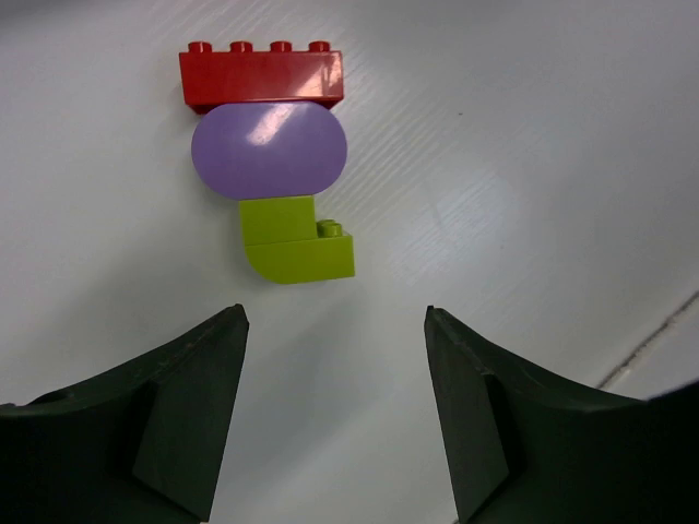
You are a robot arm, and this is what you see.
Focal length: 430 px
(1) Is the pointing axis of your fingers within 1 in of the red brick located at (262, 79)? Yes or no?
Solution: no
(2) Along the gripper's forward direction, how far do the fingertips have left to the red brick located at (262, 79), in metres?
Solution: roughly 0.082 m
